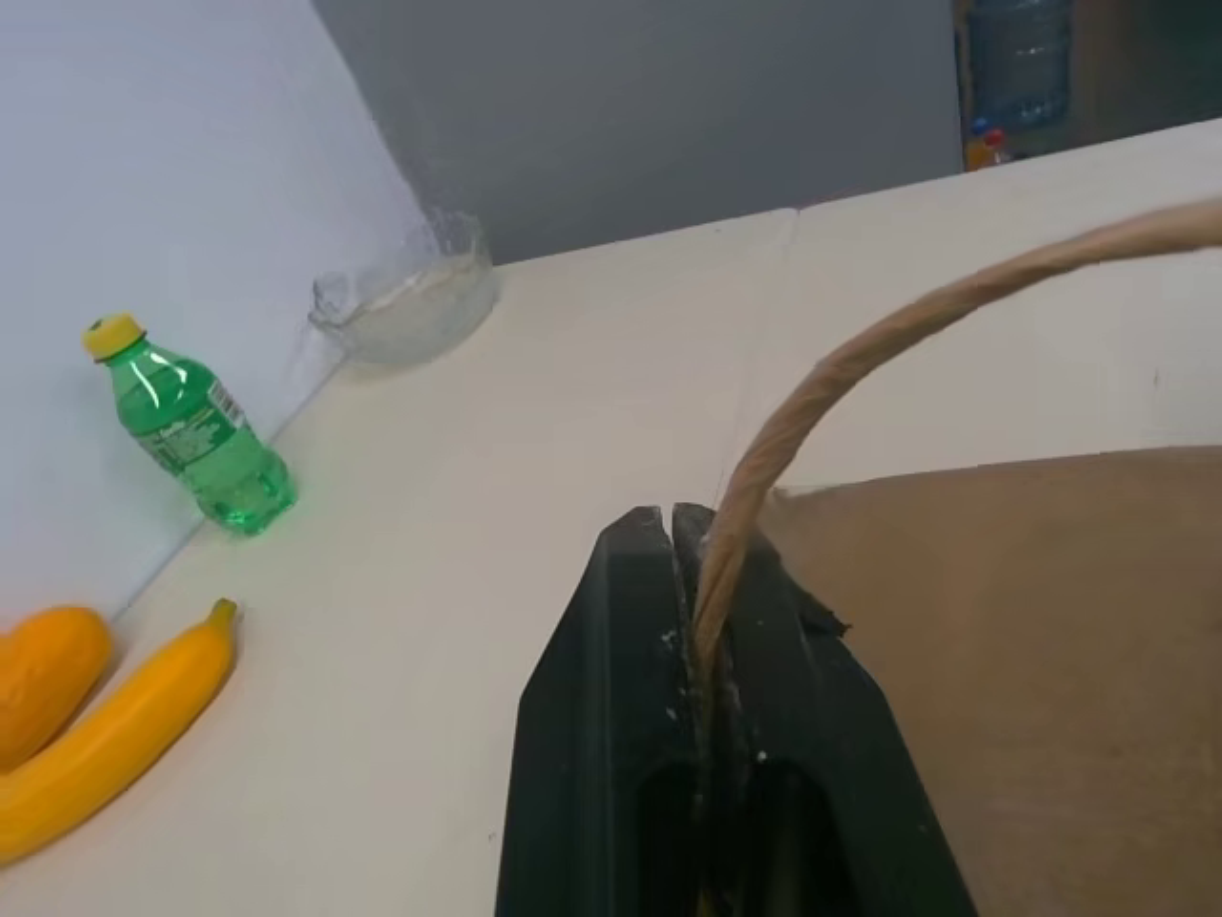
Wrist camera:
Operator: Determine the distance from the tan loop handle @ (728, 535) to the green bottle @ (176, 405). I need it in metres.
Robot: About 0.476 m.
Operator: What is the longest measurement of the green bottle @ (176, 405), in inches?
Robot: I'd guess 6.3 in.
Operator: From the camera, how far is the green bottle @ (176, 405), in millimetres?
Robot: The camera is 455 mm from the green bottle @ (176, 405).
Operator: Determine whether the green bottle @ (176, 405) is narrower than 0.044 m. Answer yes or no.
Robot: No.
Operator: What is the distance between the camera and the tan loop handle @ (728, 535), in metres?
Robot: Around 0.071 m.
